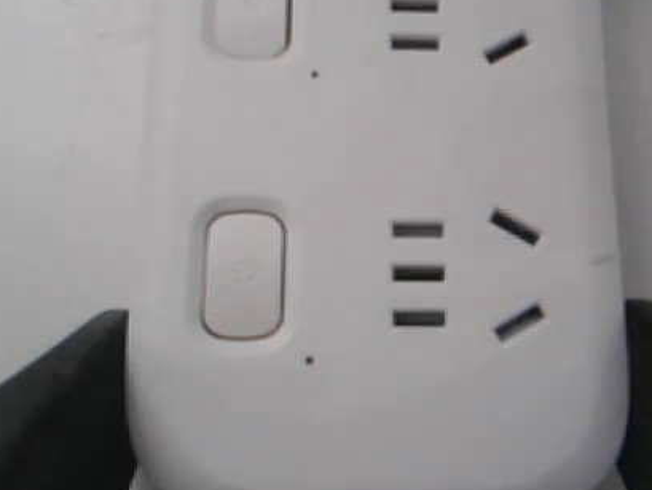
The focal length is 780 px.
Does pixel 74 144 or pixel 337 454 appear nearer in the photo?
pixel 337 454

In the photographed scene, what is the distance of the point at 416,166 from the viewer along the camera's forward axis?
10.6cm

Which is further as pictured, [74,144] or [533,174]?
[74,144]

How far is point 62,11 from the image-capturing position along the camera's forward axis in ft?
0.478

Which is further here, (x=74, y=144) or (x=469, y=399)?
(x=74, y=144)

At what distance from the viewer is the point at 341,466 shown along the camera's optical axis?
0.326 feet

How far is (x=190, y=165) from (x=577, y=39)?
2.29 inches

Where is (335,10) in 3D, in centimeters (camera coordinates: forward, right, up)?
(11.0, 0.1, 3.3)

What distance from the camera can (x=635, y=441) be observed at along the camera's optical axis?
0.114 metres

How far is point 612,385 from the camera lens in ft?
0.338

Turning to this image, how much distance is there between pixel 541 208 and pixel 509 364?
0.070 ft

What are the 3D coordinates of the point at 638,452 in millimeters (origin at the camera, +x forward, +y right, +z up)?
(113, 45, -29)

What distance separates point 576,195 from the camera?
0.106 metres

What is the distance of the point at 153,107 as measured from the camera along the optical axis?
0.357 feet

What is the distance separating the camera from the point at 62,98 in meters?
0.143

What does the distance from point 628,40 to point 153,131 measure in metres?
0.095

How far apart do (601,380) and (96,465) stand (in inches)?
2.64

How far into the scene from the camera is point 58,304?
13.7 cm

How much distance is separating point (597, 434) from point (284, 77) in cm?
6.3

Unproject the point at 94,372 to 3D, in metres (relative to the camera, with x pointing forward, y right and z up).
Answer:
(0.106, -0.030, -0.016)
